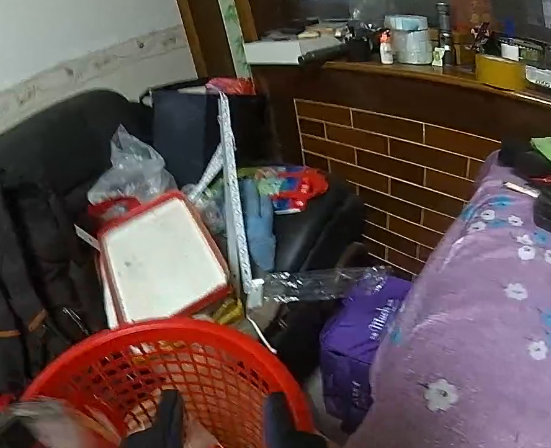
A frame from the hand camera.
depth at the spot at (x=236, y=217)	31.6 inches
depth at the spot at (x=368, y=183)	38.4 inches
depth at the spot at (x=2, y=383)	22.5 inches
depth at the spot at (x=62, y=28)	39.7 inches
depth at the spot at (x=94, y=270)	27.9 inches
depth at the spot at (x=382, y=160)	35.7 inches
